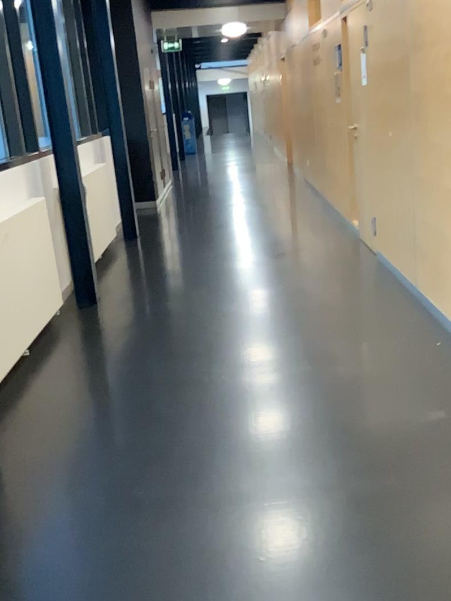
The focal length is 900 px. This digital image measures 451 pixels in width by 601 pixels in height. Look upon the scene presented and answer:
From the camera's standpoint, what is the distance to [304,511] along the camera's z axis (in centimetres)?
308

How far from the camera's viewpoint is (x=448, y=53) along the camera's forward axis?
4.66 m

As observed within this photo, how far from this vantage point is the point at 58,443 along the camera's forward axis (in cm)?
394

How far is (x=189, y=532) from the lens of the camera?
300cm

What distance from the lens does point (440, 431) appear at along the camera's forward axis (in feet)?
12.0

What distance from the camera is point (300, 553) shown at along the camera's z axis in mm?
2787

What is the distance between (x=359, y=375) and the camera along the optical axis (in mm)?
4425

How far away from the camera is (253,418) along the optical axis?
3.99m
